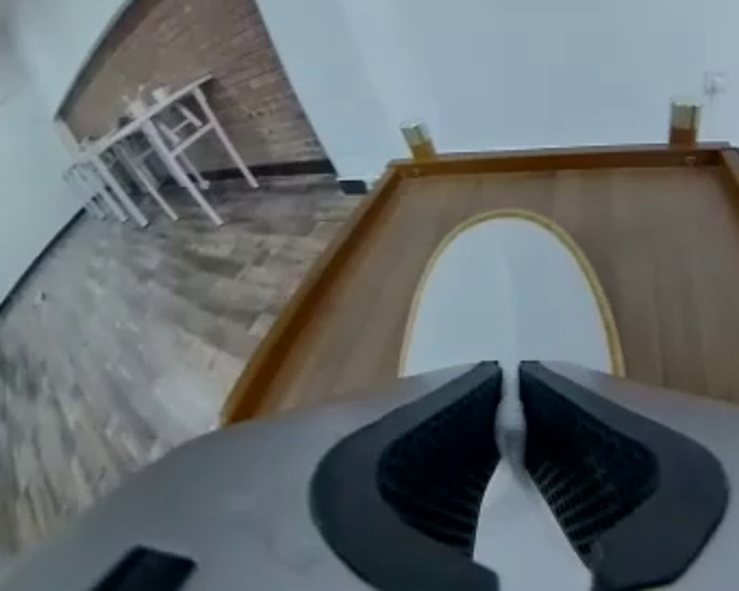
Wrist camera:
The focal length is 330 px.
**Question:** Give me the range from the camera to the surface at [342, 205]. I need it in centimeters.
**Answer:** 162.5 cm

**Question:** Distance between the surface at [272, 259] and the surface at [448, 3] please
I need it in centimeters.
**Answer:** 128.8 cm

**Question:** Let me know the depth of the surface at [274, 107]. I need it in centimeters.
**Answer:** 171.1 cm

**Question:** Estimate the distance between the camera and the surface at [707, 266]. I need it in centimeters.
**Answer:** 11.1 cm

**Question:** What's the distance from my viewpoint to the surface at [272, 259] (centimeters)?
**Answer:** 159.2 cm

